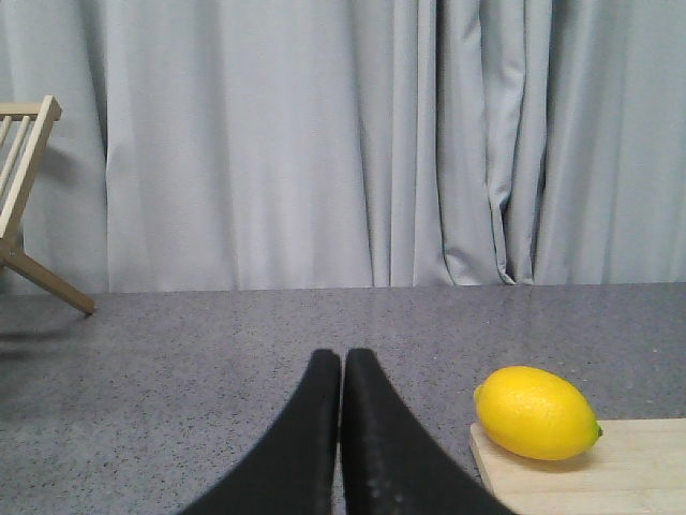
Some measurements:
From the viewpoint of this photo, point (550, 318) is 66.8 cm away.
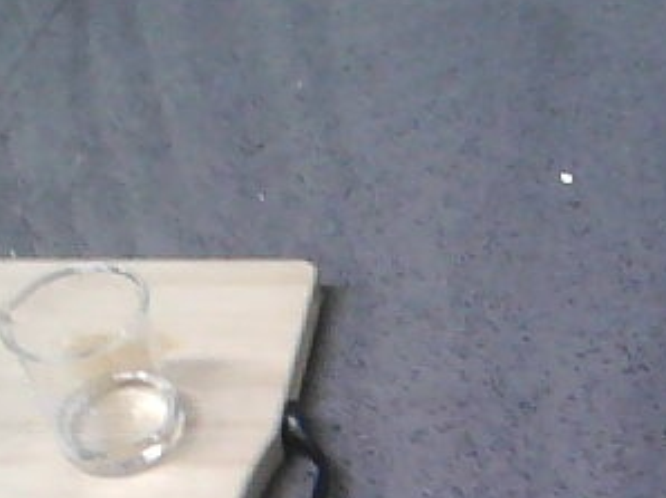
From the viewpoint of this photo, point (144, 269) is 49.0 cm away.
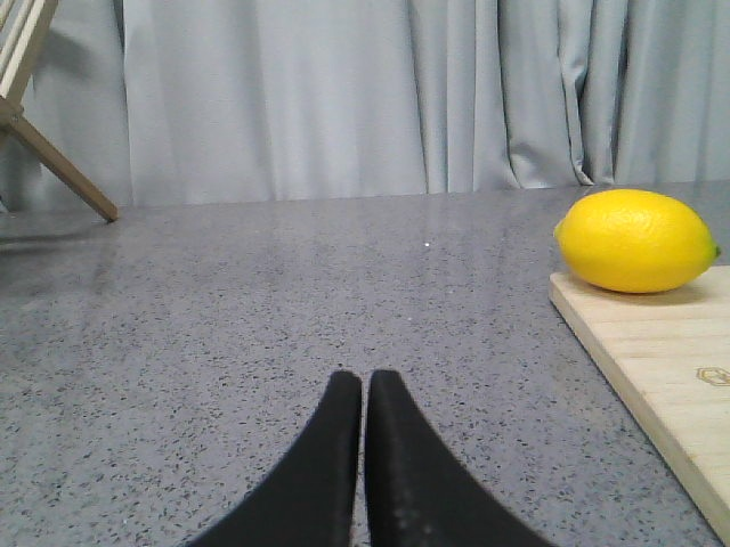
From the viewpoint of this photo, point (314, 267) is 48.7 cm away.
